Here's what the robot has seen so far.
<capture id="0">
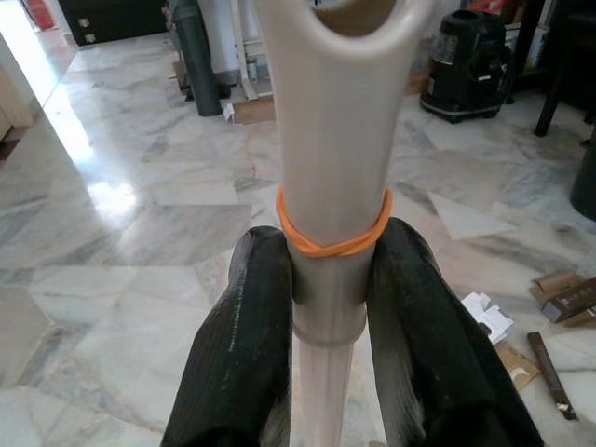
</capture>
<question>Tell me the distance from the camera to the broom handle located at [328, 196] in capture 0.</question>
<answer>6.7 centimetres.</answer>
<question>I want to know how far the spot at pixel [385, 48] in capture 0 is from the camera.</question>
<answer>6.2 centimetres.</answer>
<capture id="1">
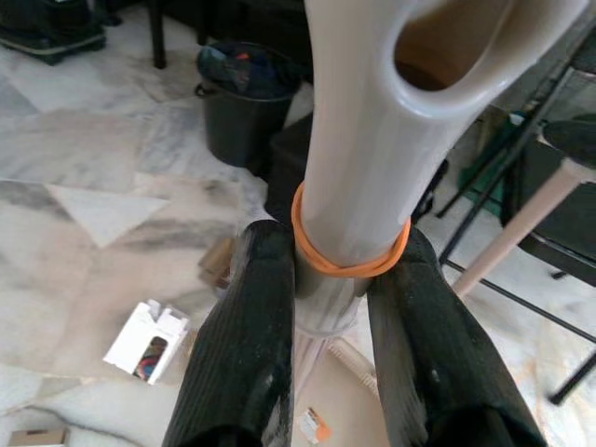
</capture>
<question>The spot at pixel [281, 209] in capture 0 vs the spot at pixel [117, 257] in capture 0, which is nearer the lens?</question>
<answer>The spot at pixel [281, 209] in capture 0.</answer>
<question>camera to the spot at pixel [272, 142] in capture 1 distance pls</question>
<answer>89.2 centimetres.</answer>
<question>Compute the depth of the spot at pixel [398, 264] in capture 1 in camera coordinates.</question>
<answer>7.3 centimetres.</answer>
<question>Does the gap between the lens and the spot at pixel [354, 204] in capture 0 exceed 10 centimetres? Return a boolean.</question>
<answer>False</answer>
